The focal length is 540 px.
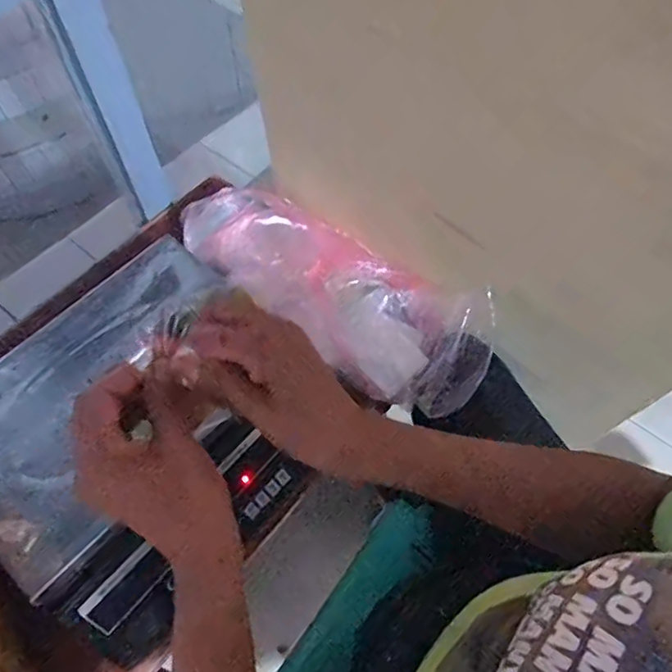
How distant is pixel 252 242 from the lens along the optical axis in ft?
2.141

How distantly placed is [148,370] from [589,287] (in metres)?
0.398

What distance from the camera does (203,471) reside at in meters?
0.320

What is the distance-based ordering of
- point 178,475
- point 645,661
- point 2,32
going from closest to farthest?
point 645,661, point 178,475, point 2,32

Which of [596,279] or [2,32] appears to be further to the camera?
[2,32]

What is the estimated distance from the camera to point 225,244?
66.8 cm

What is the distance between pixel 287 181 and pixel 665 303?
1.558 feet

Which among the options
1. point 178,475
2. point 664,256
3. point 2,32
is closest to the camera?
point 178,475

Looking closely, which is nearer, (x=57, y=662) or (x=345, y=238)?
(x=57, y=662)

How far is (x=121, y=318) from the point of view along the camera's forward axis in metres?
0.592

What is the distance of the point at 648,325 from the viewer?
0.493 meters

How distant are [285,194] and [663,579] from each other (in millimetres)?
628

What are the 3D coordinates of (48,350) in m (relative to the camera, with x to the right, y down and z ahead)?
(-0.308, 0.015, 0.574)

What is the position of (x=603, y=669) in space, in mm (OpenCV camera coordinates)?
(115, 144, 231)

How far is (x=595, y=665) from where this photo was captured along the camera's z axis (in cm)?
23.4

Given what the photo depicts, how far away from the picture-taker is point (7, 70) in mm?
1146

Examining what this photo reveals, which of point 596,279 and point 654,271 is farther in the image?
point 596,279

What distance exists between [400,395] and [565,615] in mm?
412

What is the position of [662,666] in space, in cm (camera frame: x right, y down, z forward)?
(13.3, 13.4, 21.7)

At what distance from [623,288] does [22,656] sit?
615 millimetres

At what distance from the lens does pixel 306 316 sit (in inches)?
24.44

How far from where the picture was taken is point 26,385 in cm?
55.4

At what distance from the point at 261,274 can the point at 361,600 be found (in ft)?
1.162
